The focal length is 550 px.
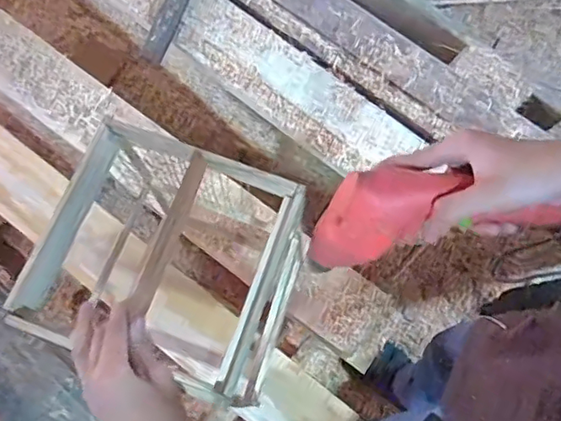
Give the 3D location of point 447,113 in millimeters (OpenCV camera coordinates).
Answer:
(298, -173, 965)

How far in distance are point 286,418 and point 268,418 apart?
0.092ft

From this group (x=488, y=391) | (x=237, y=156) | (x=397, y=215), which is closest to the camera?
(x=397, y=215)

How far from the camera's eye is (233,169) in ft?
1.83

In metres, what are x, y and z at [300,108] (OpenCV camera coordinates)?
(0.036, -0.187, 0.997)

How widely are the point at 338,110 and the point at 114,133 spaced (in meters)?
0.50

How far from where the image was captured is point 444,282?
1435 mm

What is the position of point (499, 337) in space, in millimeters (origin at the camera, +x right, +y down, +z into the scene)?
(214, 123, 530)

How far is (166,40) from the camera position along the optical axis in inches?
40.69

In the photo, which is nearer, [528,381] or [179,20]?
[528,381]

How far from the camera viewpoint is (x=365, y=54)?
0.99m

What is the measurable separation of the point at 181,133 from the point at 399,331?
738 millimetres

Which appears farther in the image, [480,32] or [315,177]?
[480,32]

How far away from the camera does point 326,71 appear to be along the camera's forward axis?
1.00m

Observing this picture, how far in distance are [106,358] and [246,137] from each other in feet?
3.43

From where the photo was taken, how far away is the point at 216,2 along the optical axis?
1044 millimetres

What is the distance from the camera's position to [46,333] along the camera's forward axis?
1.638ft

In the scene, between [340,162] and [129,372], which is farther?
[340,162]

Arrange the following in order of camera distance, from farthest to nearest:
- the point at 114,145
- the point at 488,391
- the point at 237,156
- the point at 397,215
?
1. the point at 237,156
2. the point at 114,145
3. the point at 488,391
4. the point at 397,215

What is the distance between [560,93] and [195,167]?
1.41 m

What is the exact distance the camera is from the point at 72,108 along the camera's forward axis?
96.4 cm

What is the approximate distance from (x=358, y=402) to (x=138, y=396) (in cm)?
100.3

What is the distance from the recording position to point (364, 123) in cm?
97.3
